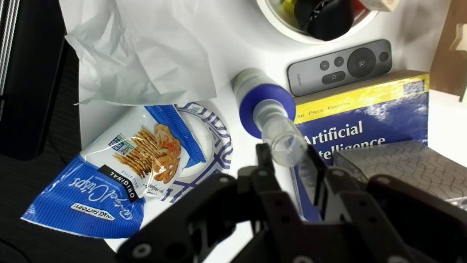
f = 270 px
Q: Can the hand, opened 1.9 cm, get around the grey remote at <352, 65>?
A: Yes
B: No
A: B
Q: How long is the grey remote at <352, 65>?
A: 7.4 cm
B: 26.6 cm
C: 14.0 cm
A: C
